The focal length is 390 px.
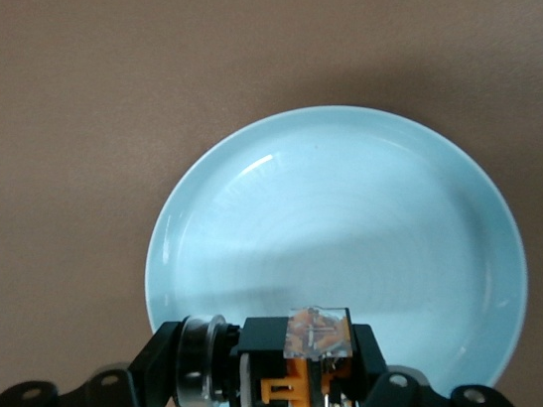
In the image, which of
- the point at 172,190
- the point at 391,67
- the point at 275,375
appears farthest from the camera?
the point at 172,190

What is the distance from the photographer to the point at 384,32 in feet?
0.589

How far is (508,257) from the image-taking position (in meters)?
0.177

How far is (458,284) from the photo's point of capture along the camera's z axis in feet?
0.627

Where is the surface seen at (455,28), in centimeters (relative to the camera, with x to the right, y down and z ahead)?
(8.6, -8.2, 17.6)

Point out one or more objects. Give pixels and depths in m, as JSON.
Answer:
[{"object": "orange switch", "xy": [312, 360], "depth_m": 0.124}]

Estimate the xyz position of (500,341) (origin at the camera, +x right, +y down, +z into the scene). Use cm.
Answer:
(11.3, 6.9, 18.3)

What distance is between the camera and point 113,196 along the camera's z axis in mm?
209

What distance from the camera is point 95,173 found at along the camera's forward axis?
0.208 metres

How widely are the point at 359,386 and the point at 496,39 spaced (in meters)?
0.165

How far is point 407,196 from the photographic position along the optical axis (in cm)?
18.5

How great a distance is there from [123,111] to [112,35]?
3.7 centimetres

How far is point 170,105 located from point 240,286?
100 millimetres

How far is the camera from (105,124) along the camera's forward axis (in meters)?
0.202

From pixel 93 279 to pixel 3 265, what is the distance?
0.053 m

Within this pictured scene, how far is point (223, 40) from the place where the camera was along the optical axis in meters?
0.188

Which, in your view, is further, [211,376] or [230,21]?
[230,21]

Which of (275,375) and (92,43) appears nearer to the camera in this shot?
(275,375)
